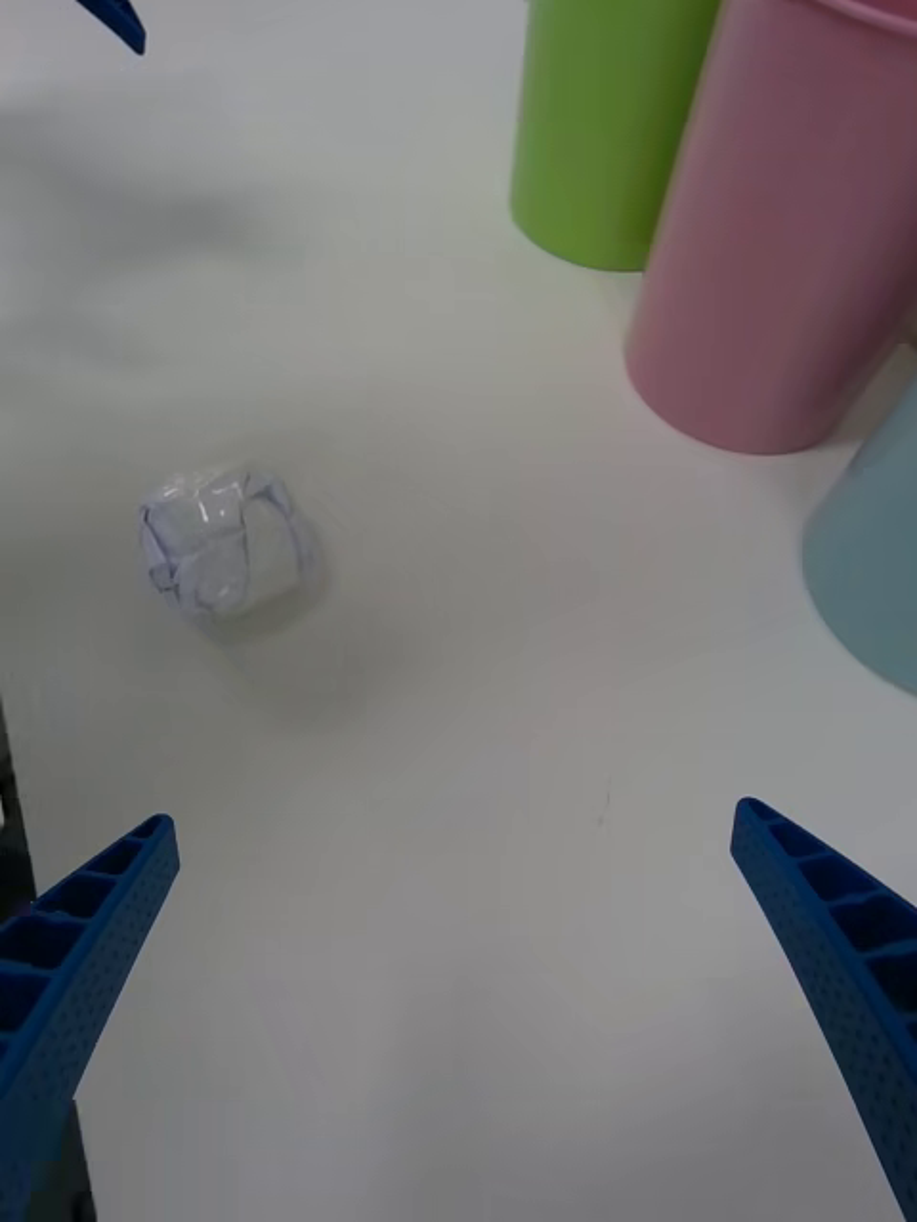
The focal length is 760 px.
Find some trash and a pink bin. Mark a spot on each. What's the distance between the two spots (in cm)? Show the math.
Trash: at (224, 545), depth ~ 33.7 cm
Pink bin: at (784, 231), depth ~ 34.4 cm
Difference in the image plane ~ 29.5 cm
Depth difference = 34.4 - 33.7 = 0.7 cm
Distance = sqrt(difference in the image plane**2 + depth difference**2) = sqrt(29.5**2 + 0.7**2) = 29.5 cm
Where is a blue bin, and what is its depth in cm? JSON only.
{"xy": [870, 556], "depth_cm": 36.2}
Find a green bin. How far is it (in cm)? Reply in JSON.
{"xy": [612, 134], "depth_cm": 45.1}
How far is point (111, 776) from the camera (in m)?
0.341
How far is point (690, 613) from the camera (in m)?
0.399
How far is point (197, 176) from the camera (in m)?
0.557
